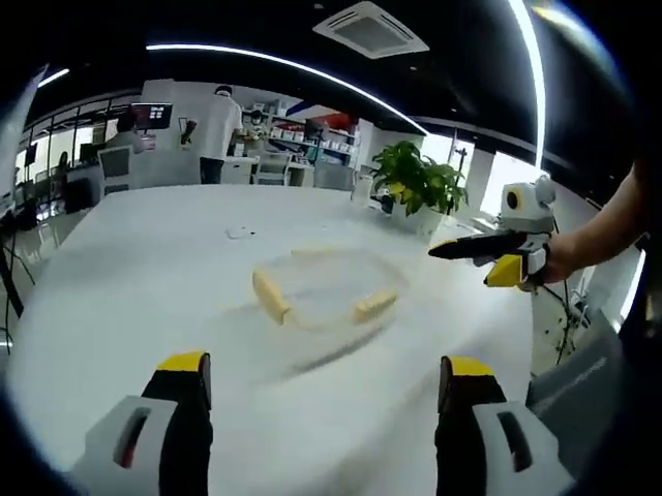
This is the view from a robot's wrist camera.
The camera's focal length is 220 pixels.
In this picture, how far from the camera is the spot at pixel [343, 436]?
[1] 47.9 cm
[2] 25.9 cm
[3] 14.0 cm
[3] 14.0 cm
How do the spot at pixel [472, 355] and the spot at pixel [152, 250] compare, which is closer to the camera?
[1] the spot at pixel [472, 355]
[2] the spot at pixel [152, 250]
[1] the spot at pixel [472, 355]
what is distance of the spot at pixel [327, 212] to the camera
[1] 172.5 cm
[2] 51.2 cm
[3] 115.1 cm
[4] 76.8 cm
[4] 76.8 cm
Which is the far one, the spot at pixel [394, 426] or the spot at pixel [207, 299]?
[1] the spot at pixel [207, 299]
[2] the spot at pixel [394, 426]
[1] the spot at pixel [207, 299]
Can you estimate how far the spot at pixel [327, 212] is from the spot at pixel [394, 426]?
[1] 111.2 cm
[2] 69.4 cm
[2] 69.4 cm
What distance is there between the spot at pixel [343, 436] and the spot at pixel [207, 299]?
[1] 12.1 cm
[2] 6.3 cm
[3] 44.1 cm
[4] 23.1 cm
[4] 23.1 cm
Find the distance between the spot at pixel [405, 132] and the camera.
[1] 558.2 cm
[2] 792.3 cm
[1] 558.2 cm
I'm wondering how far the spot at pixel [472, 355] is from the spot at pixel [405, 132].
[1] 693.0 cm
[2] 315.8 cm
[1] 693.0 cm
